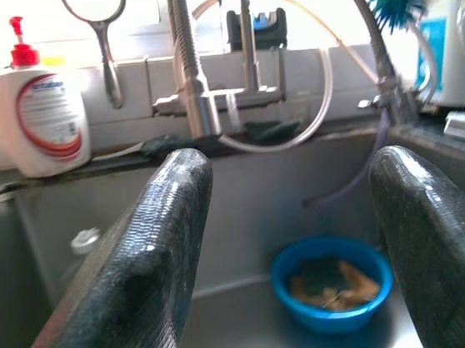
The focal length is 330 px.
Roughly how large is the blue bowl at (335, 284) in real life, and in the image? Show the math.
Physical span ≈ 15.3 cm
Edges: (288, 247), (372, 314)
Span in pixels = √((372 − 288)² + (314 − 247)²) = 107 px
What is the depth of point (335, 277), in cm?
47.2
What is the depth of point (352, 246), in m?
0.50
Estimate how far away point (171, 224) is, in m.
0.06
